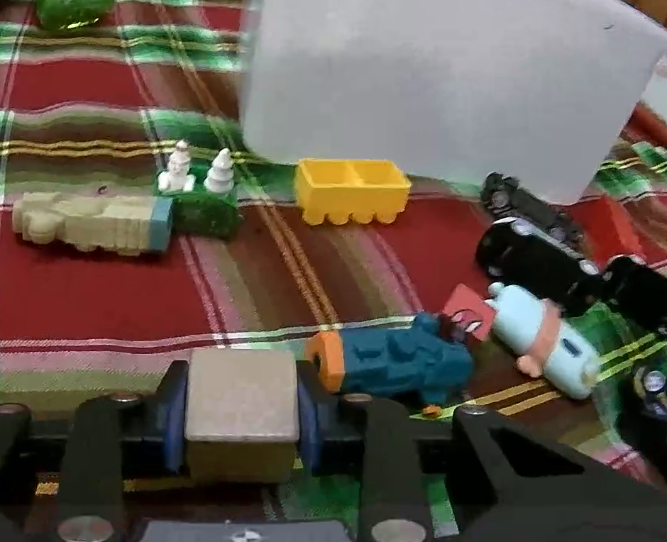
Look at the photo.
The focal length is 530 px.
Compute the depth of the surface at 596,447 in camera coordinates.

195 mm

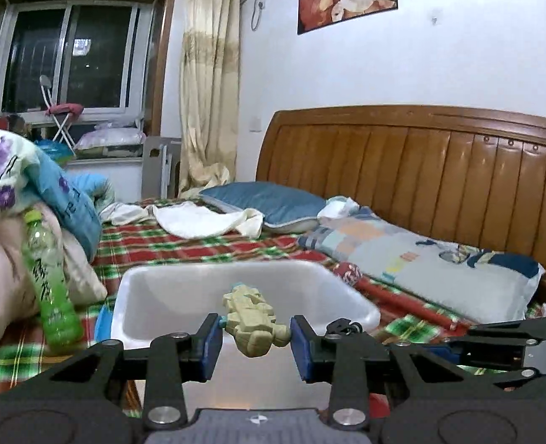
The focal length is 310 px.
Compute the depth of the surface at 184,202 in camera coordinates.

1493 mm

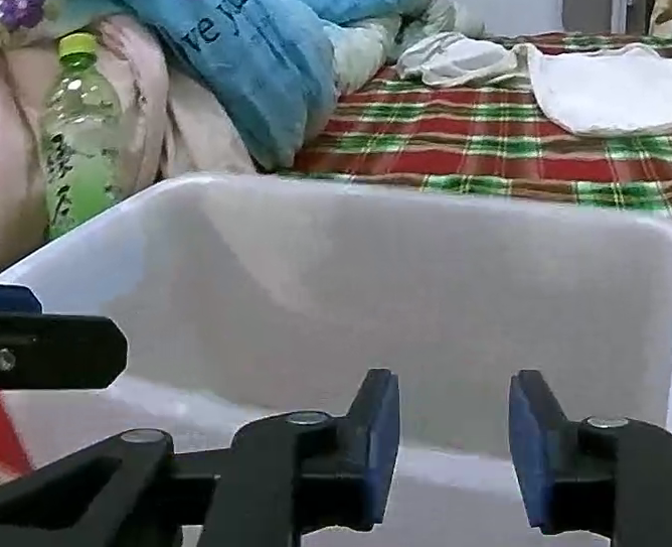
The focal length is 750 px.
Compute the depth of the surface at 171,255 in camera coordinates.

384 mm

